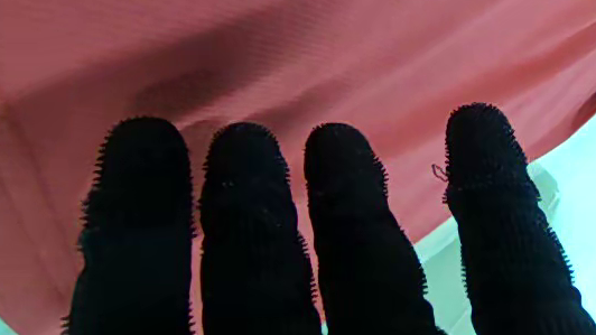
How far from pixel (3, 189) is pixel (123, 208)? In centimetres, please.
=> 4.6 centimetres
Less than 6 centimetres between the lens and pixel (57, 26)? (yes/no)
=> No
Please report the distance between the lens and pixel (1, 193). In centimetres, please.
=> 14.2 centimetres
